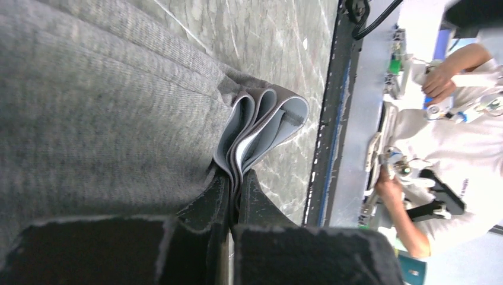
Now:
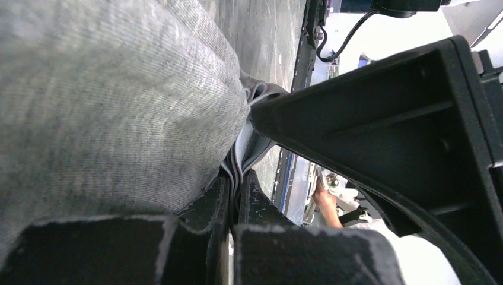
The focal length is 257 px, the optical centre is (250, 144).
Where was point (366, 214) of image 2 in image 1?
[444, 209]
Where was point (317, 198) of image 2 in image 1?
[380, 188]
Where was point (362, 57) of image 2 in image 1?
[443, 27]
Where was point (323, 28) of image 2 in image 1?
[367, 1]
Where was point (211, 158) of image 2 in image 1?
[189, 157]
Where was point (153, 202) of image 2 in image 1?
[112, 198]
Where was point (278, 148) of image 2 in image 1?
[312, 138]
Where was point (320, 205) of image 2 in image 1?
[383, 196]
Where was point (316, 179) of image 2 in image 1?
[379, 167]
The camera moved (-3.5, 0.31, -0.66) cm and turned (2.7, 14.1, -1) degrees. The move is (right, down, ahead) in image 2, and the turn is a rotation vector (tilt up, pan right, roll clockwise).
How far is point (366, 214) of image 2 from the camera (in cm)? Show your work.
Same point in image 1: (444, 209)
Lens distortion: small
With the camera's turn undone = (444, 209) rotated by (-2.7, -14.1, 1) degrees = (359, 215)
Parallax in x = 359 − 366 = -7 px, too small to triangulate
Depth ≈ 118.2 cm
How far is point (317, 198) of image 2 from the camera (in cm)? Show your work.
Same point in image 1: (380, 188)
Lens distortion: small
With the camera's turn undone = (380, 188) rotated by (-2.7, -14.1, 1) degrees = (308, 198)
Parallax in x = 308 − 317 = -9 px, too small to triangulate
Depth ≈ 114.4 cm
